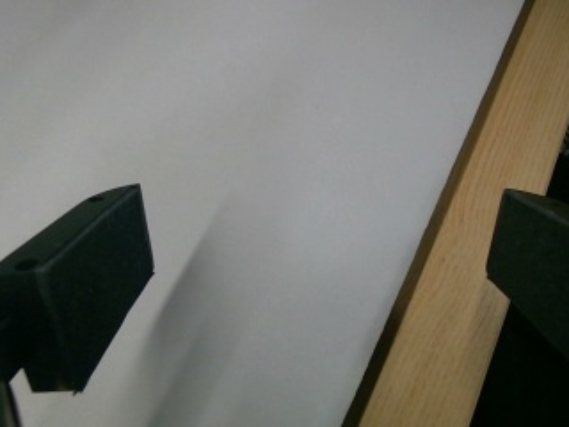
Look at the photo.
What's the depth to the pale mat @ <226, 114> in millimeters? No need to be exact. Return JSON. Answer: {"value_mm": 140}
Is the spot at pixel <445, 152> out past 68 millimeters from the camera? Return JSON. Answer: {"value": true}
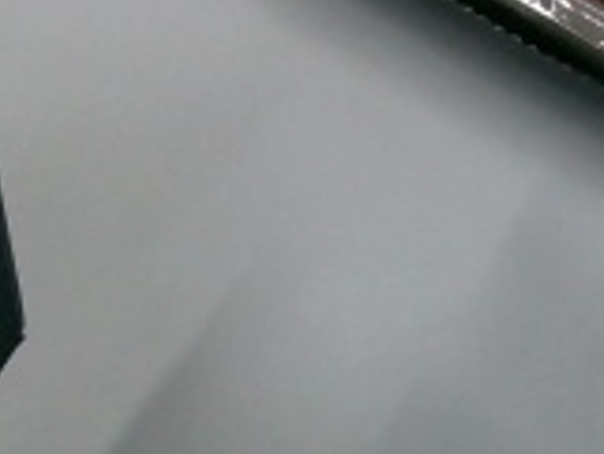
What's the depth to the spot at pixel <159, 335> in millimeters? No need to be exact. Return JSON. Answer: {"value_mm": 138}
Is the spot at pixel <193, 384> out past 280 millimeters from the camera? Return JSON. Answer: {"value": false}
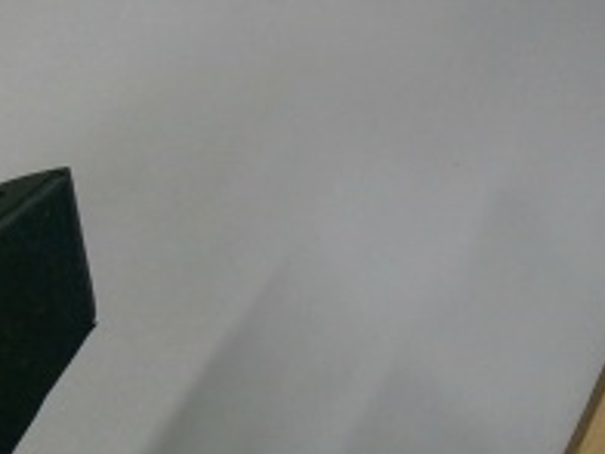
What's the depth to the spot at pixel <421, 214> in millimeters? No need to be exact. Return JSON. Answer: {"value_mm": 152}
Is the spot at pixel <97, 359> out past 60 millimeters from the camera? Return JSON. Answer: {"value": true}
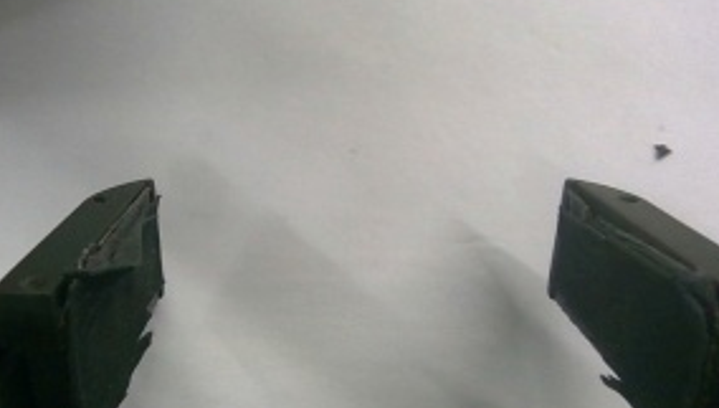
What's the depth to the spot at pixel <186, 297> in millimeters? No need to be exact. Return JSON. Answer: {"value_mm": 119}
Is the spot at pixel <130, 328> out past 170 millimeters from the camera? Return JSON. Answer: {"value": false}
